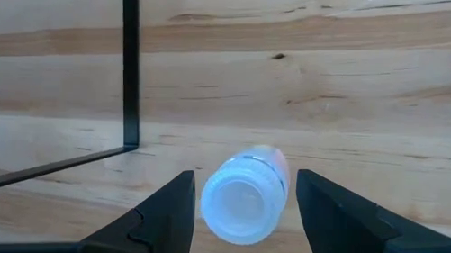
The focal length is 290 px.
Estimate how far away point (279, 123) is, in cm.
16.6
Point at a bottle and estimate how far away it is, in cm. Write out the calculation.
Location: (244, 197)
Edge pixels: (209, 178), (284, 207)
Apparent size = sqrt((284 - 209)**2 + (207 - 178)**2) = 80 px
True size ~ 3.1 cm
Depth = focal length * true size / apparent size = 290 * 3.1 / 80 = 11.2 cm
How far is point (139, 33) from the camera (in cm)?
18.5
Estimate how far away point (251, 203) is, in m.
0.111
